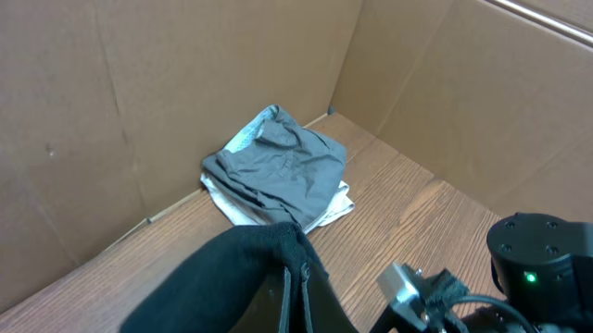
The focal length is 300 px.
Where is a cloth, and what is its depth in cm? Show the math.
Pixel: (276, 169)
Endpoints: (230, 141), (329, 202)
Size in pixels = √((329 - 230)² + (202 - 141)²) = 116 px
Real size ≈ 26.5 cm
Depth = focal length · real size / size in pixels = 300 · 26.5 / 116 = 68.5 cm
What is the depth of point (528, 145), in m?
0.72
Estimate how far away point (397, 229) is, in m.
0.73
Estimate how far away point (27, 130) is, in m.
0.35
